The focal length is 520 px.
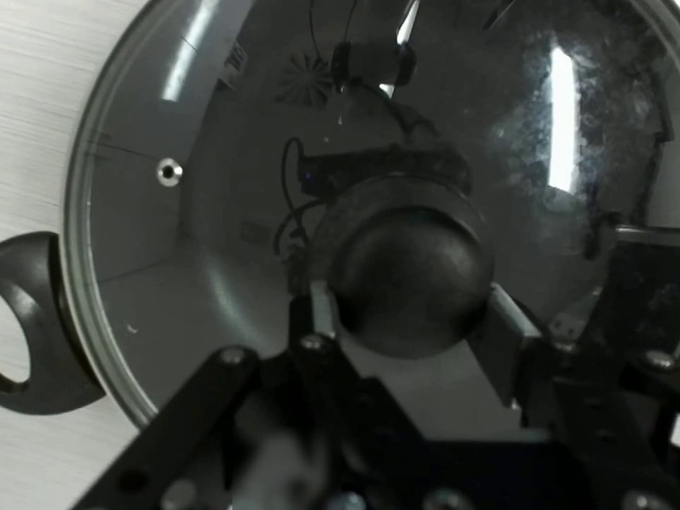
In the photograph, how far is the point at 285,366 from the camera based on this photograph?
4.88 inches

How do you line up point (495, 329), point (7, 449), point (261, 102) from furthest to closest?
point (7, 449) > point (261, 102) > point (495, 329)

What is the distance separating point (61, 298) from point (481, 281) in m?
0.177

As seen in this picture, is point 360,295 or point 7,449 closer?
point 360,295

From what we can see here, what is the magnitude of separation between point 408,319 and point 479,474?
0.078 m

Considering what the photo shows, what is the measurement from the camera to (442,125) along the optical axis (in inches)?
8.12

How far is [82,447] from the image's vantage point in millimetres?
353

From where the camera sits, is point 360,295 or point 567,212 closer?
point 360,295

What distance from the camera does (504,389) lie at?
14.6 cm

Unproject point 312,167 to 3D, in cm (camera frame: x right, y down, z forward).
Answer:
(-1.1, -3.5, 20.8)

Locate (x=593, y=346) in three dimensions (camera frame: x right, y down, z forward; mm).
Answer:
(102, 37, 217)

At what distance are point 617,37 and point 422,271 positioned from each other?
0.122m

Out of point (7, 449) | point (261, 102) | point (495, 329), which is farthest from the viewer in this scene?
point (7, 449)

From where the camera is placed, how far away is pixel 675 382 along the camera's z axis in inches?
4.56

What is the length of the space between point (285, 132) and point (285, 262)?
52mm

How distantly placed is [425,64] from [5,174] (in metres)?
0.272

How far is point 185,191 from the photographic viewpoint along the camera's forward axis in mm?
208

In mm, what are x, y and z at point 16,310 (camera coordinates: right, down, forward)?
(-145, 25, 224)

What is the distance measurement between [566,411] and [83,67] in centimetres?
31.7

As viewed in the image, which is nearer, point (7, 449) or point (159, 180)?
point (159, 180)

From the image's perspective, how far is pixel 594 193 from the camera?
0.691 ft

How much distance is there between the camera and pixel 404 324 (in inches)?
6.51

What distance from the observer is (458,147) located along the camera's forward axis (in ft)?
0.681
